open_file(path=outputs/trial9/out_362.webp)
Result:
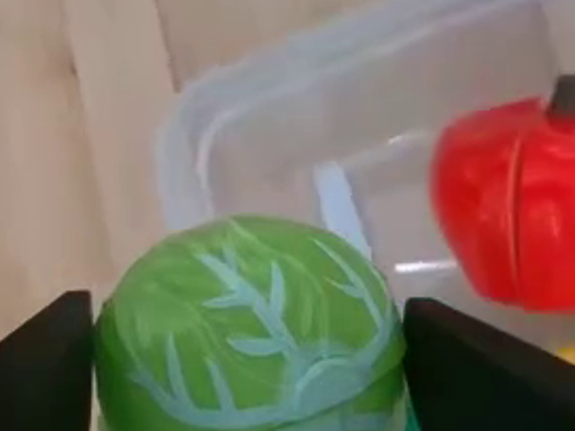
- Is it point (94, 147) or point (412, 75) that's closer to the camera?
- Point (412, 75) sits closer.
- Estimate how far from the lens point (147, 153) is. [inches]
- 11.4 inches.
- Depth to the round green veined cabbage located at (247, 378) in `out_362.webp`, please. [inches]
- Maybe 3.5 inches.
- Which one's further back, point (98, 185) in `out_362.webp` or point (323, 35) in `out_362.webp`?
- The farther one is point (98, 185) in `out_362.webp`.
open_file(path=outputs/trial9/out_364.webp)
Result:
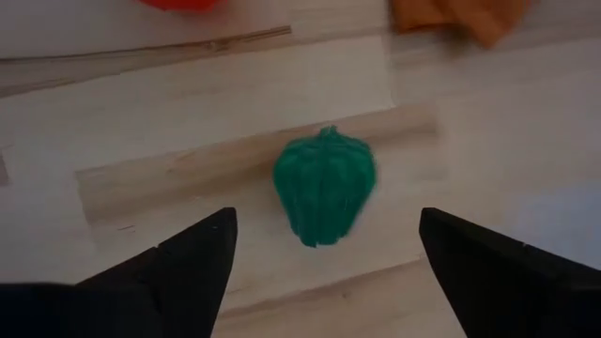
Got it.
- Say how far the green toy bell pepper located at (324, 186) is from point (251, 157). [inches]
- 2.1 inches
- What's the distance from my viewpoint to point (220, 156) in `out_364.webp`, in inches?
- Roughly 6.5 inches.
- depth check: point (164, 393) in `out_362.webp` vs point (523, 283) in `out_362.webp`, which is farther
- It would be point (523, 283) in `out_362.webp`.
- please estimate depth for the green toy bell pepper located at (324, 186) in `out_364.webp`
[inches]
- The green toy bell pepper located at (324, 186) in `out_364.webp` sits about 5.2 inches away.
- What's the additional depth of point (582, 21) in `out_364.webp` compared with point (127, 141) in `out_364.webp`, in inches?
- Looks like 1.1 inches.
